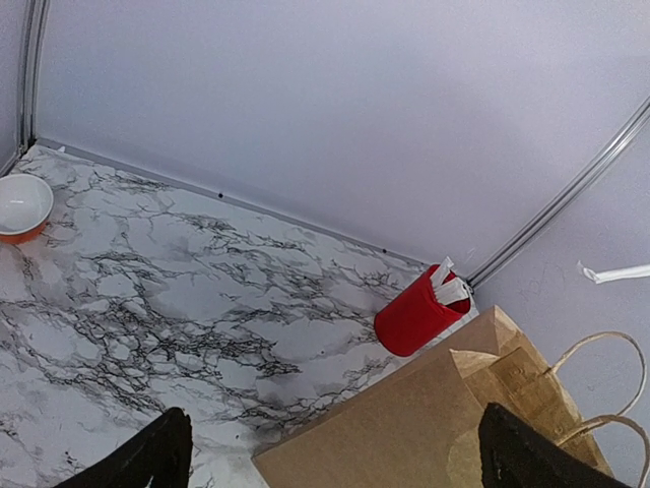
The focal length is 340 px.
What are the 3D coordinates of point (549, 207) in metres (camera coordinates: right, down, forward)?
(0.594, -0.116, 0.799)

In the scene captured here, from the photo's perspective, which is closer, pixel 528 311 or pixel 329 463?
pixel 329 463

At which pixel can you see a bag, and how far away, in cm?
(340,458), 26.0 cm

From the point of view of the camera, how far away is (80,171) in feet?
1.591

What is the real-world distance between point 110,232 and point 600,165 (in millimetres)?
1084

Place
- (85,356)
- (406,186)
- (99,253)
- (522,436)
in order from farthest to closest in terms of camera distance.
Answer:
(406,186) > (99,253) > (85,356) > (522,436)

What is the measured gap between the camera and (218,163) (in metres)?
0.615

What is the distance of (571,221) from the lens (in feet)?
2.484

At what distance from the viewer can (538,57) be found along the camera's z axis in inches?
20.04

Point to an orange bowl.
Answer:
(23, 202)

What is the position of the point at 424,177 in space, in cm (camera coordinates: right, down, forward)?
(19.7, -15.5, 70.0)

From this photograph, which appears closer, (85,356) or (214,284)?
(85,356)

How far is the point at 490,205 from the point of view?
78.3 centimetres

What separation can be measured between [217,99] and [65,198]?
30.7 centimetres

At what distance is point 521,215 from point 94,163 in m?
0.995

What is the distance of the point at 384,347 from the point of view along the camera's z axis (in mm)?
606

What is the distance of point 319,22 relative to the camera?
17.88 inches

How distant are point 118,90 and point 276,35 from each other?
11.42 inches

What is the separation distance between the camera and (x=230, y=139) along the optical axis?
0.585m
